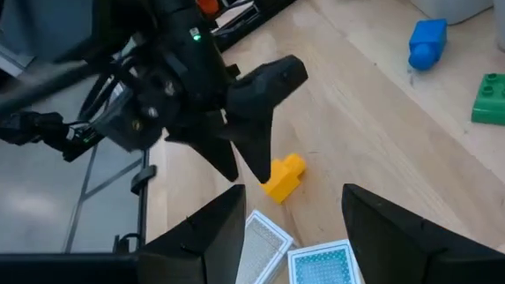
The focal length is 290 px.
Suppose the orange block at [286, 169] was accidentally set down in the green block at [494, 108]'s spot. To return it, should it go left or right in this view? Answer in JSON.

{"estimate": "left"}

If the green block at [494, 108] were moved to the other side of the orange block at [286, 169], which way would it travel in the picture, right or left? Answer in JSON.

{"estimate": "left"}

